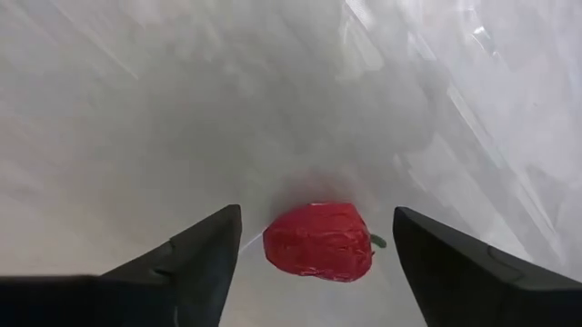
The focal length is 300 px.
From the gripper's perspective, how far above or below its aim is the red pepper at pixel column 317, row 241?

down by 0.8 cm

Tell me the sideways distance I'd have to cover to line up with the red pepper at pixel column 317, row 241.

left by 0.1 cm

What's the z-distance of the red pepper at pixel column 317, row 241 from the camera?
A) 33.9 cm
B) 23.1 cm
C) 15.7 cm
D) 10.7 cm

D

